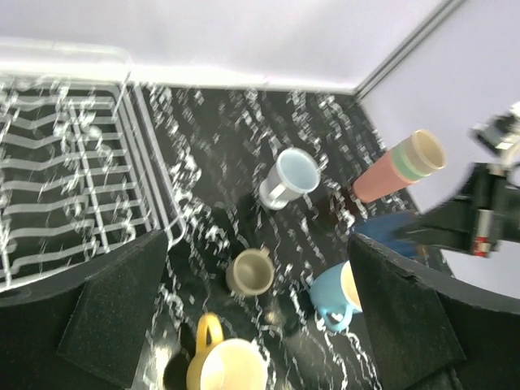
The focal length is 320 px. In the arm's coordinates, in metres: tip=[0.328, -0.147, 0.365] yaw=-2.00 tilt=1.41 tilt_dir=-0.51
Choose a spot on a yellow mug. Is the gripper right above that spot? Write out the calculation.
Yellow mug: pixel (230, 365)
Spot straight below the gripper: (142, 330)
Offset right in the picture ≈ 0.100 m
Offset up in the picture ≈ -0.041 m
Picture right, in the arm's axes = (cos(yaw), sin(yaw)) = (cos(-2.00), sin(-2.00)) = (-0.416, -0.909)
Picture up, in the arm's axes = (-sin(yaw), cos(yaw)) = (0.909, -0.416)
Move = offset right × picture right + offset up × picture up = 0.100 × (-0.416, -0.909) + (-0.041) × (0.909, -0.416) = (-0.079, -0.074) m
New position = tip + move = (0.328, -0.147) + (-0.079, -0.074) = (0.249, -0.221) m
Length of the move = √((-0.079)² + (-0.074)²) = 0.108 m
Lined up (within 0.02 m)? 0.108 ≥ 0.02, so no
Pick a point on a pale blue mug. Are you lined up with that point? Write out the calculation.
Pale blue mug: pixel (333, 290)
Spot straight below the gripper: (142, 330)
Offset right in the picture ≈ 0.267 m
Offset up in the picture ≈ 0.068 m
Picture right, in the arm's axes = (cos(yaw), sin(yaw)) = (cos(-2.00), sin(-2.00)) = (-0.416, -0.909)
Picture up, in the arm's axes = (-sin(yaw), cos(yaw)) = (0.909, -0.416)
Move = offset right × picture right + offset up × picture up = 0.267 × (-0.416, -0.909) + 0.068 × (0.909, -0.416) = (-0.049, -0.271) m
New position = tip + move = (0.328, -0.147) + (-0.049, -0.271) = (0.279, -0.418) m
Length of the move = √((-0.049)² + (-0.271)²) = 0.275 m
Lined up (within 0.02 m)? 0.275 ≥ 0.02, so no
